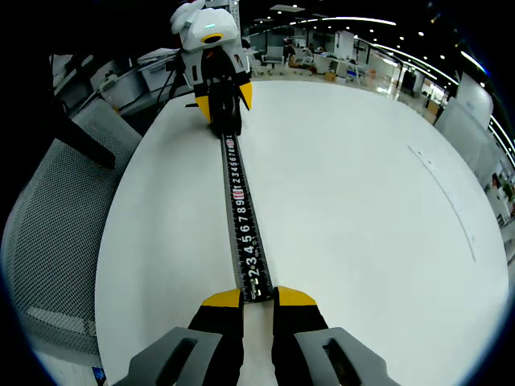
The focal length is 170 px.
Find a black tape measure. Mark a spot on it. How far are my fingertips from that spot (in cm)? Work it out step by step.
Where the fingertips would meet: at (264, 282), depth ≈ 12.5 cm
Black tape measure: at (253, 275), depth ≈ 12.1 cm
Ahead = object depth − fingertip depth = 12.1 − 12.5 = -0.4 cm
Right of the fingertips ≈ -0.9 cm
Down from the fingertips ≈ -0.8 cm
Distance = √(ahead² + right² + down²) = √((-0.4)² + (-0.9)² + (-0.8)²) = 1.3 cm
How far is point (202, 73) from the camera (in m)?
0.198
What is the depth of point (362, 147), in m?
0.225
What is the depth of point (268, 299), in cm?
11.1
